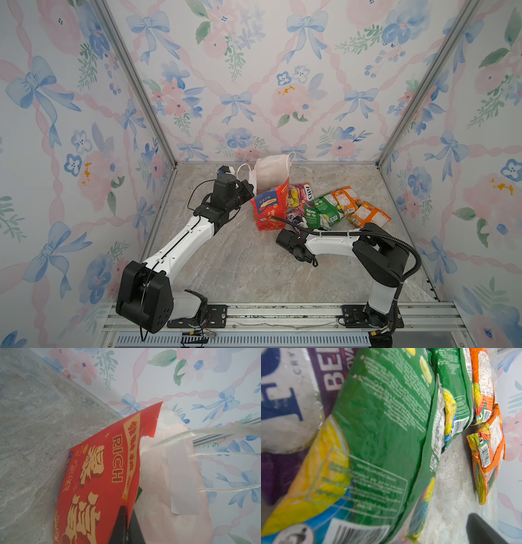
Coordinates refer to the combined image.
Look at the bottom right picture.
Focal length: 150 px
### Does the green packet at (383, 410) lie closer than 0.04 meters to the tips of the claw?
no

